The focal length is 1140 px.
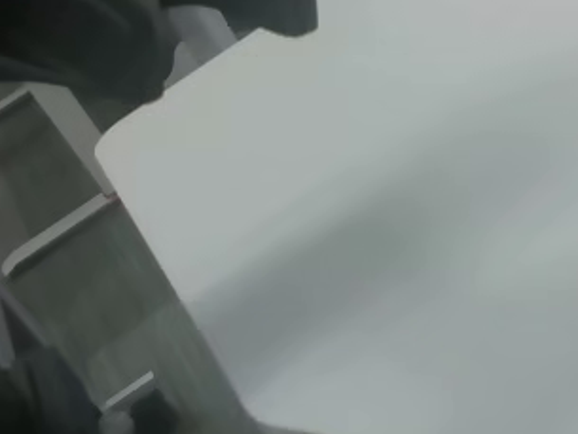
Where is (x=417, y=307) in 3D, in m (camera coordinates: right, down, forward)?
(0.052, 0.037, 0.458)

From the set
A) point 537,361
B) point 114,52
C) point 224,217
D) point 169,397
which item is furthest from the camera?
point 169,397

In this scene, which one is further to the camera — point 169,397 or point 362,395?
point 169,397

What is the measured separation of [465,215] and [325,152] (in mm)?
117

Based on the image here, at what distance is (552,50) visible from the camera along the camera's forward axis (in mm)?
574

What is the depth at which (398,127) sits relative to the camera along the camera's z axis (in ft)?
1.897

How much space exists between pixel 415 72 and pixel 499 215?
0.156 m

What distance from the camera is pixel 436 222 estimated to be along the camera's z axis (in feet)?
1.635

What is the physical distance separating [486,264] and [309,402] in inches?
3.60

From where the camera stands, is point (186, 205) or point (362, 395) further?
point (186, 205)

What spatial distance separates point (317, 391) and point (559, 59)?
225 millimetres

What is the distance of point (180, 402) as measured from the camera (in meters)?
1.679

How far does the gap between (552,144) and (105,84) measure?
0.281 m

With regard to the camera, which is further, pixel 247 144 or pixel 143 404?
pixel 143 404

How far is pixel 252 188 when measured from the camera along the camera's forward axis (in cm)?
59.3

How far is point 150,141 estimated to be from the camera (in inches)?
27.17

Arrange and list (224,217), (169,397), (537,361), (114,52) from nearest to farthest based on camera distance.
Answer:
(114,52) < (537,361) < (224,217) < (169,397)

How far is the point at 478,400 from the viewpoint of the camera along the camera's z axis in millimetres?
403

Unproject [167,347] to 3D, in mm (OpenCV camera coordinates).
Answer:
(-191, 207, 1810)

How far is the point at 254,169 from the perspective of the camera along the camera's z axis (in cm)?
60.9

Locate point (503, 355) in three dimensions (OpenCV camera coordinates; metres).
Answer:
(0.079, 0.051, 0.415)

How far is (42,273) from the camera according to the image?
219.0 cm

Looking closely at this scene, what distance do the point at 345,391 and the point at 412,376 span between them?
0.027 m
